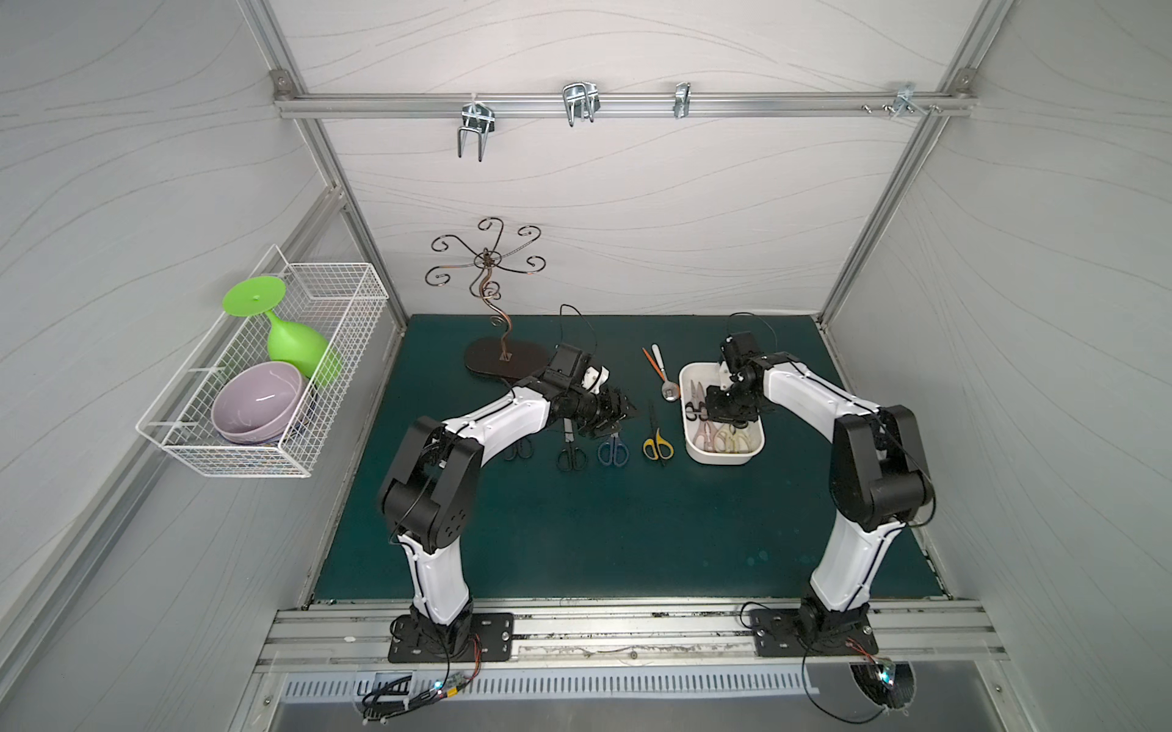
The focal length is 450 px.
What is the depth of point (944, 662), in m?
0.760
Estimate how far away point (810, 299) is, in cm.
122.4
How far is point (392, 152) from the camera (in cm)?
92.1
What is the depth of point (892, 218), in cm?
100.3
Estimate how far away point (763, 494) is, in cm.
92.3
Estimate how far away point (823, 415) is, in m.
0.587
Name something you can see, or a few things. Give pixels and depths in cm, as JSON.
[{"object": "black handled steel scissors", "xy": [572, 457], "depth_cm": 96.0}, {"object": "yellow black handled scissors", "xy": [657, 447], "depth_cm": 97.7}, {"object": "white slotted cable duct", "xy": [296, 685], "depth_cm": 71.6}, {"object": "right end metal hook", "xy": [904, 101], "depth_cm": 77.6}, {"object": "metal spoon white handle", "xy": [669, 389], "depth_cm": 108.7}, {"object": "looped metal hook", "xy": [581, 99], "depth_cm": 77.9}]
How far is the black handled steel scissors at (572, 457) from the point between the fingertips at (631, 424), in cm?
15.8
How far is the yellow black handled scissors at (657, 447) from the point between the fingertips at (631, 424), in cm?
11.9
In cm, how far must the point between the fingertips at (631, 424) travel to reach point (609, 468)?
12.6
